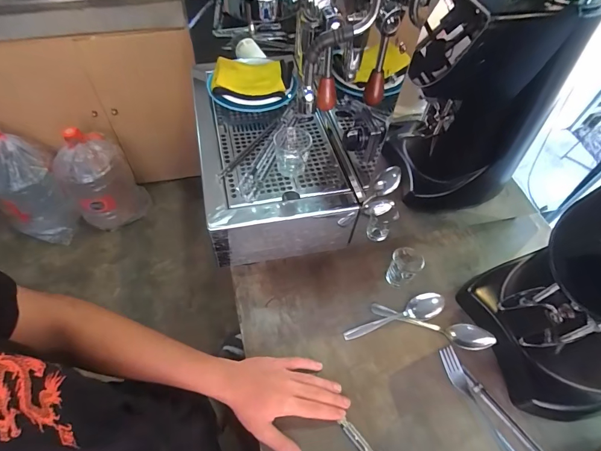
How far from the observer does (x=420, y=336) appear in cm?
53.4

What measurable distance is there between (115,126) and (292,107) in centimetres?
125.1

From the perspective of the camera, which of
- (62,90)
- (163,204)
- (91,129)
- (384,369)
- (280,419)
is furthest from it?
(163,204)

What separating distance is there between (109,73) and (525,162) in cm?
171.4

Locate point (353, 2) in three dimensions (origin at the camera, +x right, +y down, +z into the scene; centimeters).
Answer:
(6.4, -27.7, 43.3)

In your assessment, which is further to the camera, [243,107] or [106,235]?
[106,235]

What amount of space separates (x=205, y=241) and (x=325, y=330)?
114.7 cm

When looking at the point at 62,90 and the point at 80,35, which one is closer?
the point at 80,35

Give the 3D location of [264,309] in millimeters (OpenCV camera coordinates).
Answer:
(-59, 134, 543)

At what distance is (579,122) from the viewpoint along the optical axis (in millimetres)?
1273

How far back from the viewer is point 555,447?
0.46m

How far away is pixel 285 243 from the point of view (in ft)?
1.67

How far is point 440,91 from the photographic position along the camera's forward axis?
0.57 metres

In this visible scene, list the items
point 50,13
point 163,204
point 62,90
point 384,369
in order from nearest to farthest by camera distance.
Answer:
point 384,369 < point 50,13 < point 62,90 < point 163,204

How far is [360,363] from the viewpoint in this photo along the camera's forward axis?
0.51 meters

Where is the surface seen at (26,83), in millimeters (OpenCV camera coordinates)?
(-1089, -563, 1277)

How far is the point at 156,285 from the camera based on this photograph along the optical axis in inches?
57.42

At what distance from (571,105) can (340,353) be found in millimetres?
1373

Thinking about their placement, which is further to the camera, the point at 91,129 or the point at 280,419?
the point at 91,129

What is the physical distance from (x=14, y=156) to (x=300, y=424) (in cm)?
149.0

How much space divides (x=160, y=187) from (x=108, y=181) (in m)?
0.42

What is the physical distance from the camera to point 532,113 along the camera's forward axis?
21.55 inches

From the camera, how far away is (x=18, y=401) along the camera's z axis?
7.51 inches
